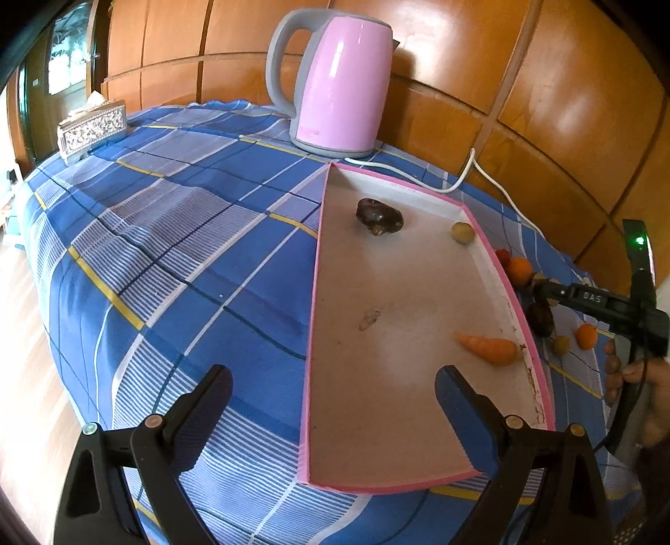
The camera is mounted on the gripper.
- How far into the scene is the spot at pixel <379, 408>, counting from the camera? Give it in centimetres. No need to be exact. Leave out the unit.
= 14
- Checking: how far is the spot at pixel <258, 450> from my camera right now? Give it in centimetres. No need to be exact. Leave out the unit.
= 12
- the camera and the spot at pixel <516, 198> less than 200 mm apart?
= no
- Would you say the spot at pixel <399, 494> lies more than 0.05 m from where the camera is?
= yes
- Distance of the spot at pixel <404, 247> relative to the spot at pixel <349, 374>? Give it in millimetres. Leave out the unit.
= 146
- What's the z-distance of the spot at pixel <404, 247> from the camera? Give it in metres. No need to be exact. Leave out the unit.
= 0.24
